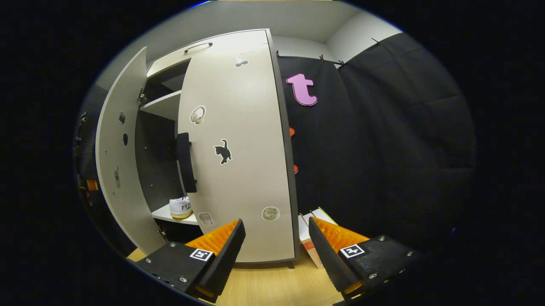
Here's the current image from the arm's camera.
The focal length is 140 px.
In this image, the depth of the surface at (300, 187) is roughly 88.4 cm.
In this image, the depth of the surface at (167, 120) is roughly 54.2 cm.
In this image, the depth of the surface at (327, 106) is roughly 89.4 cm.
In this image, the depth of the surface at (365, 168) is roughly 83.9 cm.
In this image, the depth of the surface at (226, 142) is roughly 28.4 cm.
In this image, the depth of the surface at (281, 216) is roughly 30.7 cm.
